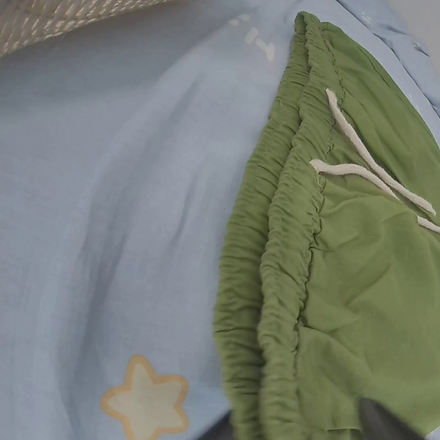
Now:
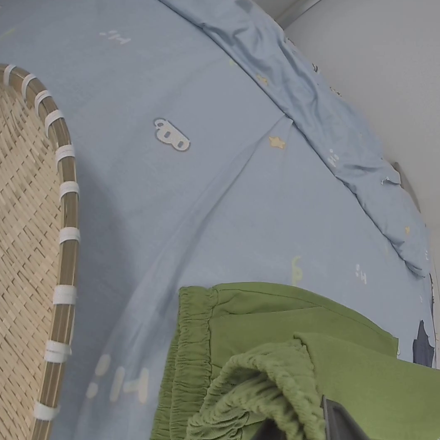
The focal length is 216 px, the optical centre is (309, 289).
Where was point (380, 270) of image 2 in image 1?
[428, 115]
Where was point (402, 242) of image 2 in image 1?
out of view
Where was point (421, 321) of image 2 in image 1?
out of view
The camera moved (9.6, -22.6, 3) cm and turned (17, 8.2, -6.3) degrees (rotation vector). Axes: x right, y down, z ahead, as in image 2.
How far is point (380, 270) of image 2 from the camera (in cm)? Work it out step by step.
Match in image 1: (428, 115)
Lens distortion: too large to triangulate
Depth by eye ≈ 55.1 cm
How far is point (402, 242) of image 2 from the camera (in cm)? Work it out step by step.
Match in image 1: out of view, so can't triangulate
Depth by eye ≈ 68.1 cm
